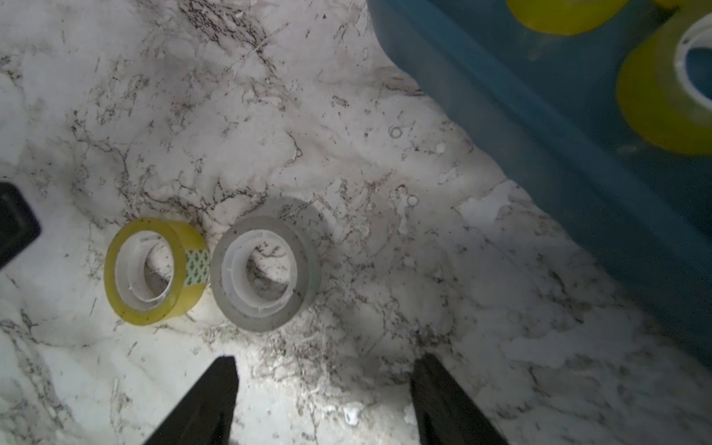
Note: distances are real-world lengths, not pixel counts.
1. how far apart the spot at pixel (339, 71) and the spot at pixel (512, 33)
7.9 cm
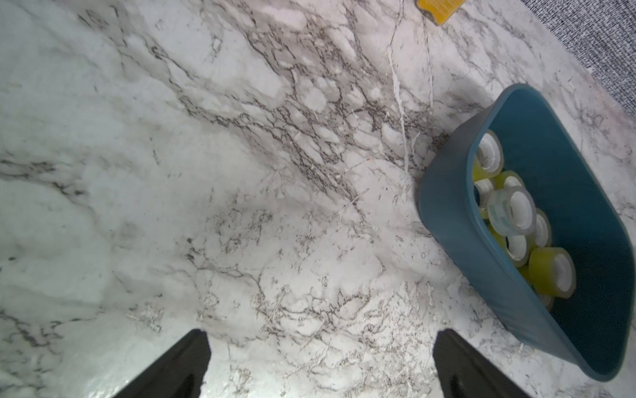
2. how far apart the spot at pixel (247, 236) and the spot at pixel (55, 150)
11.7 cm
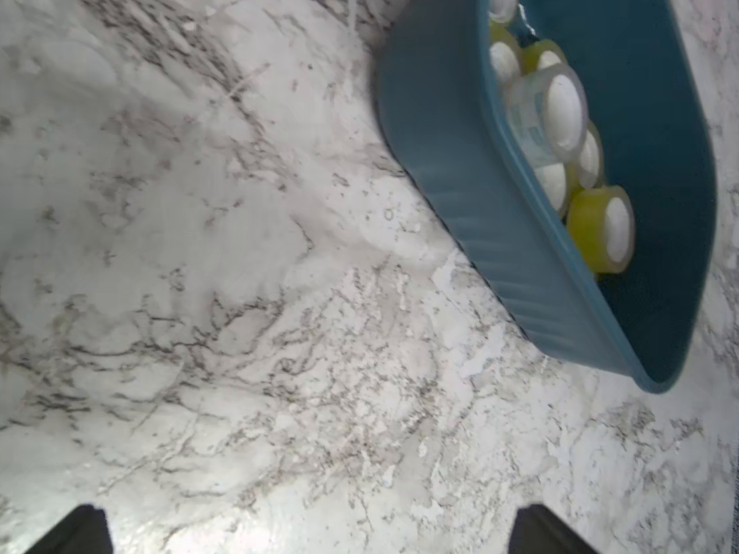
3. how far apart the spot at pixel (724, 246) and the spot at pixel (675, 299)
35.5 cm
